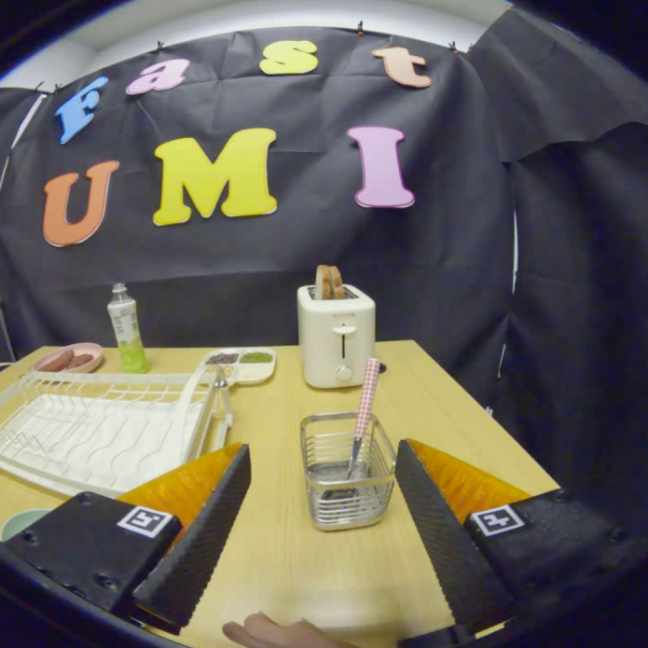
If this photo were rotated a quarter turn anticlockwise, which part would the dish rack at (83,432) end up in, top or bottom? Bottom.
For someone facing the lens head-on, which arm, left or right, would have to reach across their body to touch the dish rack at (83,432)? Left.
